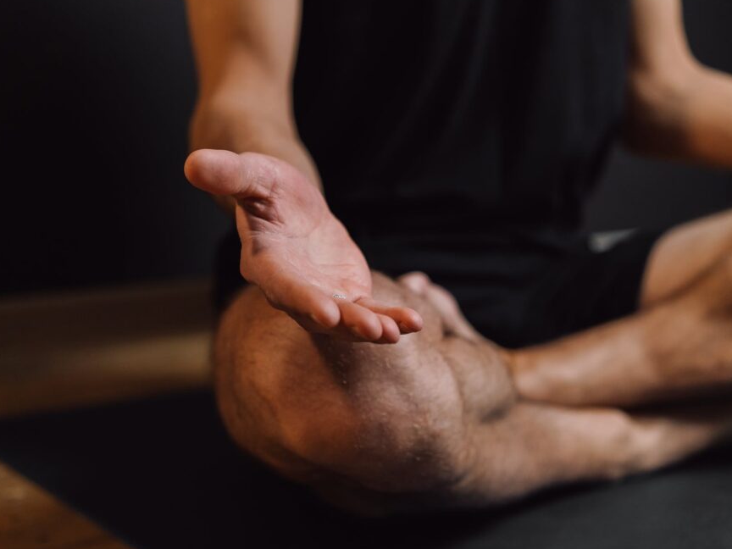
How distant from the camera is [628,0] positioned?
1390 millimetres

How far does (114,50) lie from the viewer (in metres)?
1.72

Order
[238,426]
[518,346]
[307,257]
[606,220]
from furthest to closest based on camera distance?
1. [606,220]
2. [518,346]
3. [238,426]
4. [307,257]

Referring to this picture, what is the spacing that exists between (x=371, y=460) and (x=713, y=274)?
0.50 m

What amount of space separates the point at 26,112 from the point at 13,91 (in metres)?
0.04

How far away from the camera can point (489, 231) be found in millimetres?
1263

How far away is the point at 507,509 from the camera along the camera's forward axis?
38.6 inches

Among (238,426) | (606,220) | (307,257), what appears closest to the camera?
(307,257)

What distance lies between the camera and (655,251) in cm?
123

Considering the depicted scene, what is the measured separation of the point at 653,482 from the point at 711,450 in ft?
0.52

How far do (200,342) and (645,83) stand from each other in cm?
112

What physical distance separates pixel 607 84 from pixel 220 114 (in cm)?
67

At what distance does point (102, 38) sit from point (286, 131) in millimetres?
899

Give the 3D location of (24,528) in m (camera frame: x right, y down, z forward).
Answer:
(-0.35, 0.26, 0.97)

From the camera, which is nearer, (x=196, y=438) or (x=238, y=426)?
(x=238, y=426)

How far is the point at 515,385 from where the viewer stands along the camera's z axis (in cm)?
97

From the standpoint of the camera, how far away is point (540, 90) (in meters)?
1.28

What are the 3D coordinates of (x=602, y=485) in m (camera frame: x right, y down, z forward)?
(0.27, 0.24, 1.05)

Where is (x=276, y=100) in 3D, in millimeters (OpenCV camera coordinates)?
(-96, -188, 1004)

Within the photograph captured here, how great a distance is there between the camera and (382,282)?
781mm

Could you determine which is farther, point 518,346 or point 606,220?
point 606,220

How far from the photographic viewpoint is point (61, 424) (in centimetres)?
143

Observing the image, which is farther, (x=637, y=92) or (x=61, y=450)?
(x=637, y=92)
